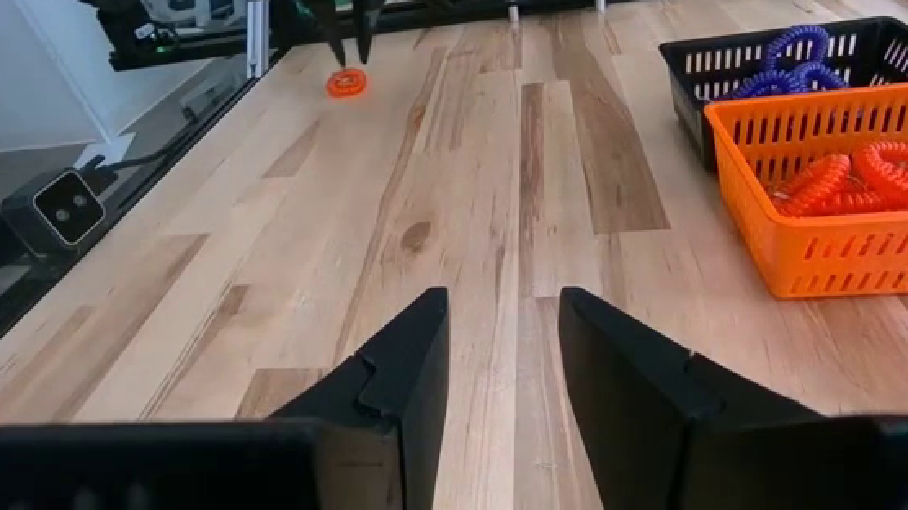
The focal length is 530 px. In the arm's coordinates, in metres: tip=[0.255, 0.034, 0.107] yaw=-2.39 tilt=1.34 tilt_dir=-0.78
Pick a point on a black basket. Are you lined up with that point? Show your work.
Black basket: pixel (882, 53)
Where the gripper would land, going straight down: below the image
Offset right in the image ~ 0.265 m
Offset up in the image ~ 0.278 m
Image right, in the arm's axes = (cos(yaw), sin(yaw)) = (cos(-2.39), sin(-2.39)) = (-0.731, -0.683)
Image up, in the arm's axes = (-sin(yaw), cos(yaw)) = (0.683, -0.731)
Move = offset right * image right + offset up * image up = 0.265 * (-0.731, -0.683) + 0.278 * (0.683, -0.731) = (-0.004, -0.384) m
New position = tip + move = (0.255, 0.034) + (-0.004, -0.384) = (0.251, -0.350) m
Length of the move = sqrt((-0.004)**2 + (-0.384)**2) = 0.384 m
Lined up (within 0.02 m)? 0.384 >= 0.02, so no
